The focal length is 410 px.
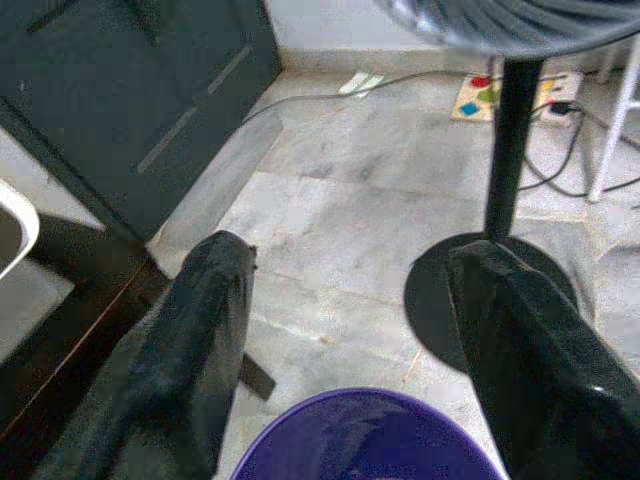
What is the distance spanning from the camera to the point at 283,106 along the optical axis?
128.0 centimetres

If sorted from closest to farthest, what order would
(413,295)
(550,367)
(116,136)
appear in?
(550,367) → (413,295) → (116,136)

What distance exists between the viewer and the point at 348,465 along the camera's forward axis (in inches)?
21.32

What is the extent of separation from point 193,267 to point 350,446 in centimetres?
52.4

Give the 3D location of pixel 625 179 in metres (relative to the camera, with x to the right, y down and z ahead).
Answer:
(0.634, -0.115, 0.846)

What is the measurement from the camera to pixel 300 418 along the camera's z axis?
44.8 cm

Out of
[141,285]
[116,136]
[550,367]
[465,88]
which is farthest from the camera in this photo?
[465,88]

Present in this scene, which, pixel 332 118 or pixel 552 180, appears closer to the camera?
pixel 552 180

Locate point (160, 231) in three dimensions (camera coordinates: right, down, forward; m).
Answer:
(-0.423, -0.009, 1.074)

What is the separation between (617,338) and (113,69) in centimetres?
111.6

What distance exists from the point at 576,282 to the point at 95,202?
1.01 meters

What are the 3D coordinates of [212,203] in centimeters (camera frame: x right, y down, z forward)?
(-29.0, -8.4, 109.0)

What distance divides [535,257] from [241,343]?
797 mm

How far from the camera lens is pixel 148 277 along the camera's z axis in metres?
0.45

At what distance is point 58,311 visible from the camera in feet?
1.31

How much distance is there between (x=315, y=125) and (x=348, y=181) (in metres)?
0.26

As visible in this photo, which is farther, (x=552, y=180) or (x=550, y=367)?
(x=552, y=180)

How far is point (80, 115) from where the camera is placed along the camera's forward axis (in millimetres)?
862

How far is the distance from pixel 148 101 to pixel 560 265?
96.5 cm

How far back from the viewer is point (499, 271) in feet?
0.25

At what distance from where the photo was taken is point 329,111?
1.21 metres

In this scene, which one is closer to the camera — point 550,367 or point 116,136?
point 550,367

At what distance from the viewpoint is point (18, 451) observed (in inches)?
14.71
